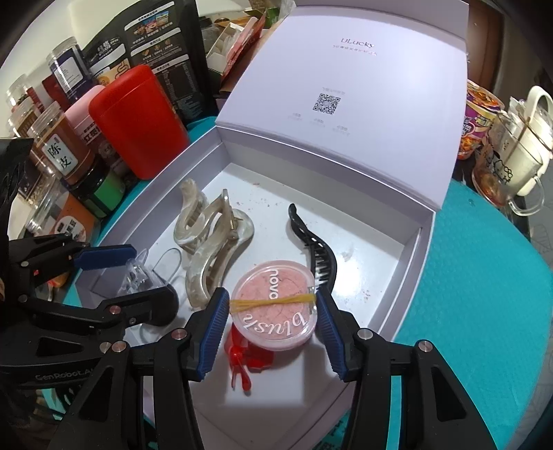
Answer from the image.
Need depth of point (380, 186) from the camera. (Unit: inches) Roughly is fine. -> 5 inches
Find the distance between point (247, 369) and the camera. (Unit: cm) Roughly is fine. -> 14 centimeters
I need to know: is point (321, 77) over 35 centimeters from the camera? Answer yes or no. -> no
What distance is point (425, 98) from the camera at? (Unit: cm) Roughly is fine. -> 11 centimeters
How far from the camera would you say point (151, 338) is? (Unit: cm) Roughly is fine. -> 16 centimeters
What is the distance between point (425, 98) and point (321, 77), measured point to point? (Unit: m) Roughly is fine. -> 0.09 meters
